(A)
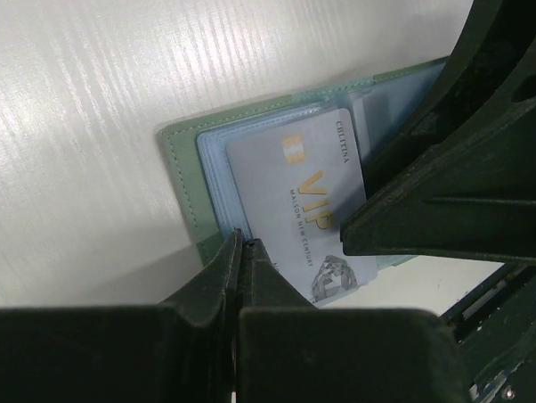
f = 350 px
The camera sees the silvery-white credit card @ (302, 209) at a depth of 0.15 metres.
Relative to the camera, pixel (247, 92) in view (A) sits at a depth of 0.15 metres.
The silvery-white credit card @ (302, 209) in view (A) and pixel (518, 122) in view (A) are 0.08 metres apart.
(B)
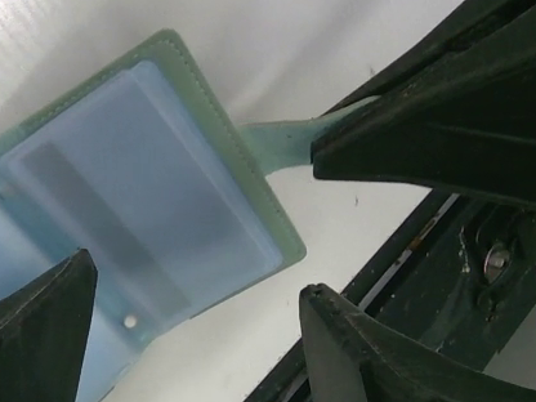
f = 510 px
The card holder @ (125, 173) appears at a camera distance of 0.17 metres.
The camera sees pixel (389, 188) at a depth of 0.29 metres.
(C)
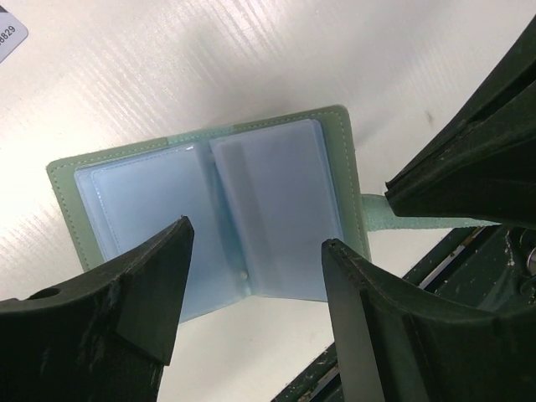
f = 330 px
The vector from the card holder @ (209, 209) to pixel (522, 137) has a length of 0.14 metres.
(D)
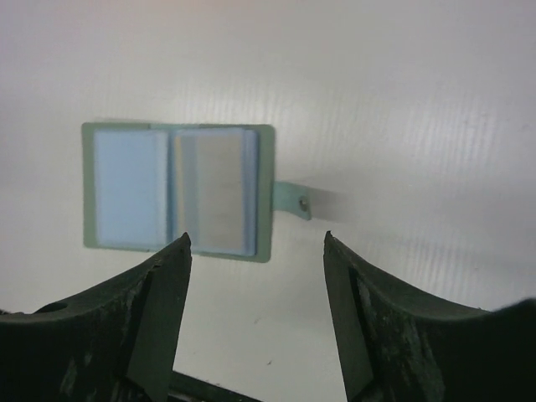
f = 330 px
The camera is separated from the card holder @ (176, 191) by 0.26 metres.
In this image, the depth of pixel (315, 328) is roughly 0.25 metres.
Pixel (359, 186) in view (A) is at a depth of 0.16 metres.
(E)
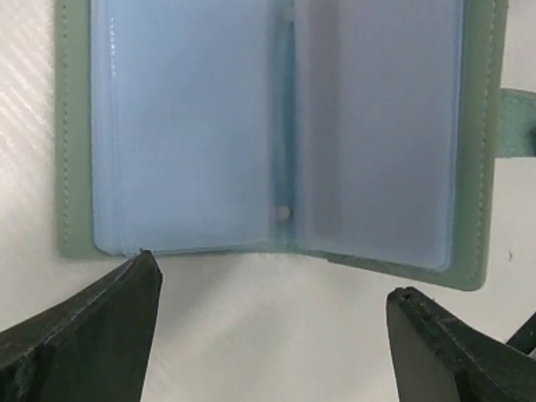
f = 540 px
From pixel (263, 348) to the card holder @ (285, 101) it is 0.10 metres.
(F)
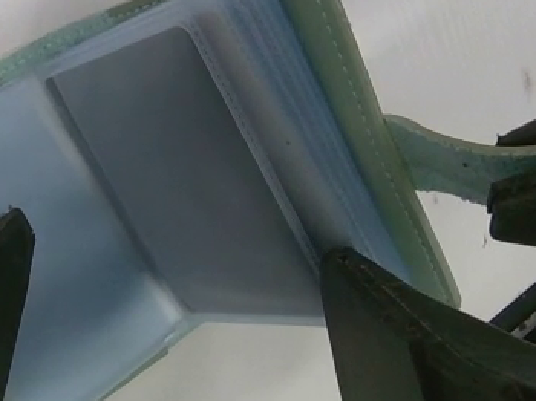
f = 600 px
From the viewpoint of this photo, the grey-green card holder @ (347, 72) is 0.12 metres away.
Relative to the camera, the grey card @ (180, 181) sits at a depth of 0.15 metres.
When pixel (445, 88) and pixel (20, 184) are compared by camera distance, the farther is pixel (445, 88).
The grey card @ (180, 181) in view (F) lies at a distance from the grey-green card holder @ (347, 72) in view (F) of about 0.05 metres.
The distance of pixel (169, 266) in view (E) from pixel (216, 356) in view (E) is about 0.04 metres.
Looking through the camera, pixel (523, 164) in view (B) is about 0.15 metres away.
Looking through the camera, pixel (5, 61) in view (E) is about 0.17 metres away.
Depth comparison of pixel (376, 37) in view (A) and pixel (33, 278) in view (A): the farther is pixel (376, 37) in view (A).
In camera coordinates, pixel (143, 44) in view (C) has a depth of 0.16 metres.
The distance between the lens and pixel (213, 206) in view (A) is 0.15 metres.
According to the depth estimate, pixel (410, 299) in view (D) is 0.08 metres from the camera.
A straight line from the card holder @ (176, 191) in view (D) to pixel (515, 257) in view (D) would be 0.24 metres long.
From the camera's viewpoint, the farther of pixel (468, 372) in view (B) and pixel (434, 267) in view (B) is pixel (434, 267) in view (B).
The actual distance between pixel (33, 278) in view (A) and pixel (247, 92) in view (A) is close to 0.11 metres.
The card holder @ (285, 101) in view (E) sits 0.20 metres from the camera.
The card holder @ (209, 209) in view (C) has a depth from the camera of 0.18 metres.
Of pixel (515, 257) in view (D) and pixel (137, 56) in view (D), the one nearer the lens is pixel (515, 257) in view (D).
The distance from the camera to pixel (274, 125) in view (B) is 0.17 metres.
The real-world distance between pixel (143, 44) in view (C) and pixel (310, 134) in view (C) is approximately 0.10 metres.
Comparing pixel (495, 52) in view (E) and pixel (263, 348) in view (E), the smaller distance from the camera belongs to pixel (495, 52) in view (E).
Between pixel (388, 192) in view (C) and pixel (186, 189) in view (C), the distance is 0.10 metres.
